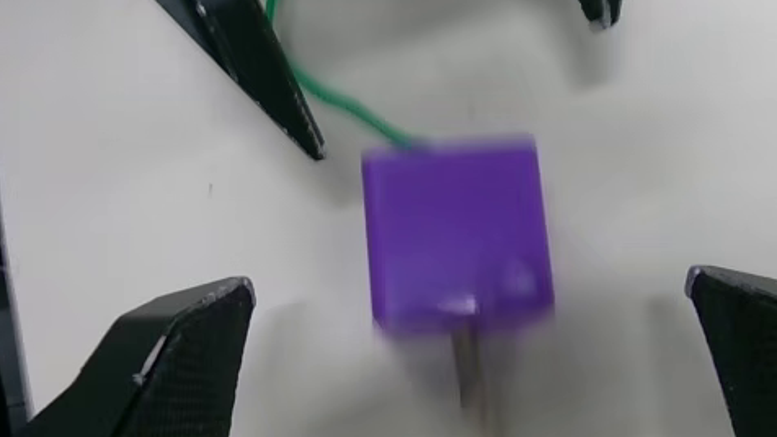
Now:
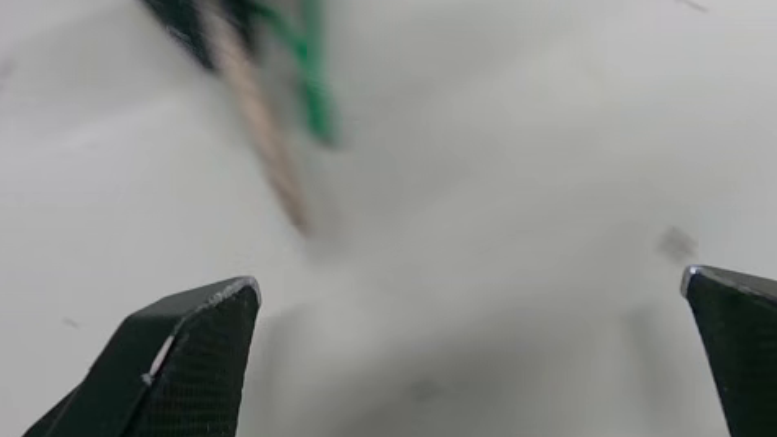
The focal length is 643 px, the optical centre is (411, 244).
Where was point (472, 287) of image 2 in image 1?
[595, 199]
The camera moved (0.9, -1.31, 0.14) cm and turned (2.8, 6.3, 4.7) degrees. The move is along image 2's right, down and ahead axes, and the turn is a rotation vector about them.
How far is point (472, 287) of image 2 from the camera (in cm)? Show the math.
In image 1: (595, 199)
Lens distortion: small
Without the rotation = (595, 199) rotated by (-2.8, -6.3, -4.7) degrees = (517, 220)
Disparity in y = 220 - 287 = -67 px
Pixels from centre = 220 - 244 = -24 px
Depth = (focal length · move down - pixels from centre · move ahead) / disparity = (643 · (-1.31) - (-24) · 0.14) / (-67) = (-842.33 - (-3.36)) / (-67) = -838.97 / (-67) = 12.5 cm
